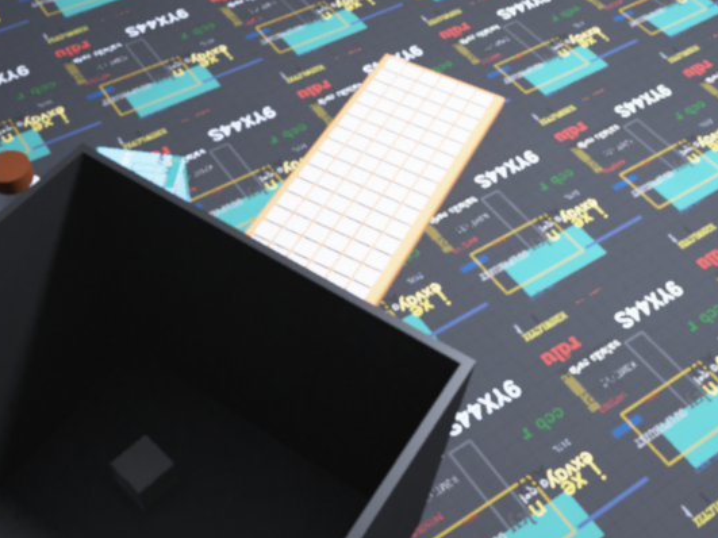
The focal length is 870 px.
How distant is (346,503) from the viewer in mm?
609

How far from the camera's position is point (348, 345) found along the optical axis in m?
0.48

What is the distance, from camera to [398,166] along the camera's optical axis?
791 millimetres

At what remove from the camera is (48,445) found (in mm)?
617

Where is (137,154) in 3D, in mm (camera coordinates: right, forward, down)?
(-159, 615, -82)

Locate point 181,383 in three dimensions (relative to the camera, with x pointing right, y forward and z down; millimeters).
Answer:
(-135, 656, 87)

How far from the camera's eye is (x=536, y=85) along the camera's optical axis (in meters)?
0.89

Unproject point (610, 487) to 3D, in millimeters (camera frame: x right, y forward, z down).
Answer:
(180, 636, 157)

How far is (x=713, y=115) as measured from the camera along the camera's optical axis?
88.4 cm

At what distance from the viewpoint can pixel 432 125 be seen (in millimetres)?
829

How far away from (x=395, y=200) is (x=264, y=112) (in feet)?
0.57

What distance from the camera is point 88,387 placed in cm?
63.8

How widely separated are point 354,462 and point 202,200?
0.30 metres

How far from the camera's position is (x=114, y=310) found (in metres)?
0.62
